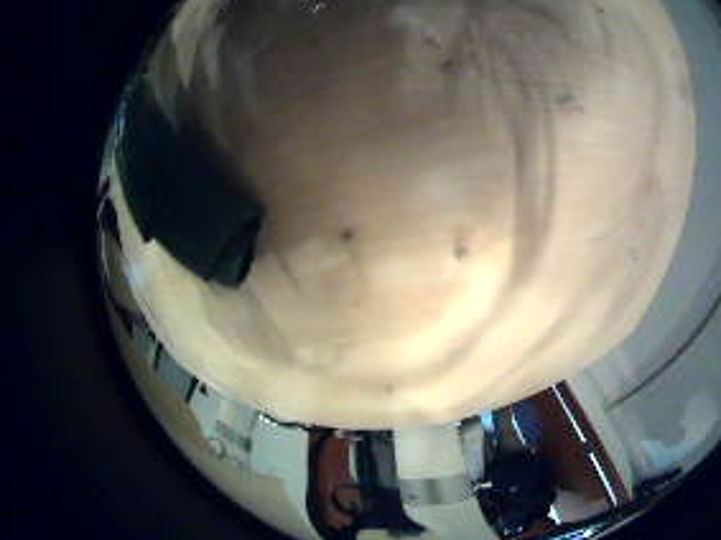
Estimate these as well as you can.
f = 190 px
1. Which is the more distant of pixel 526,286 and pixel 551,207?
pixel 526,286
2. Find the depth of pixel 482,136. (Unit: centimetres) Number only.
3.5
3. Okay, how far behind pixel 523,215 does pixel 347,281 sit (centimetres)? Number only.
2.6
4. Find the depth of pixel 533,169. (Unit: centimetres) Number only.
3.6
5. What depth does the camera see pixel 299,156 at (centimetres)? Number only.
4.9
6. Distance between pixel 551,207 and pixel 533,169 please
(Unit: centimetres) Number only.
1.8
